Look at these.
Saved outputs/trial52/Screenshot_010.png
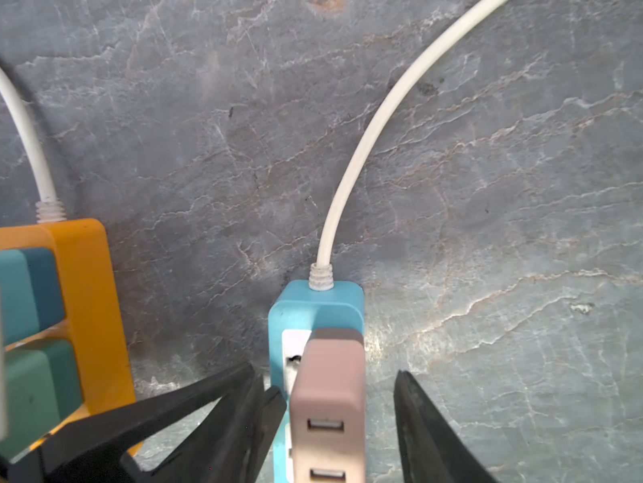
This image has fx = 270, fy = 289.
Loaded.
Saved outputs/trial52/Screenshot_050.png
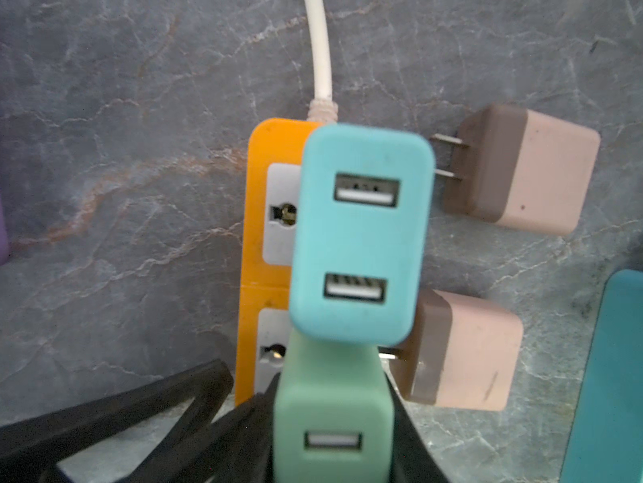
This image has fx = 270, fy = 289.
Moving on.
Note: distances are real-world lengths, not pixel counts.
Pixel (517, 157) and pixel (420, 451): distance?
9.6 centimeters

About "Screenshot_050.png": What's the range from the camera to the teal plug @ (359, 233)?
5.2 centimeters

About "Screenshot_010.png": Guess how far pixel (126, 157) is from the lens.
17.0 centimeters

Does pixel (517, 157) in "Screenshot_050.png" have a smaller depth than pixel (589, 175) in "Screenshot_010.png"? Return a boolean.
true

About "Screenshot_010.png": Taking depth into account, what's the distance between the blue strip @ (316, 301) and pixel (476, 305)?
9.3 centimeters

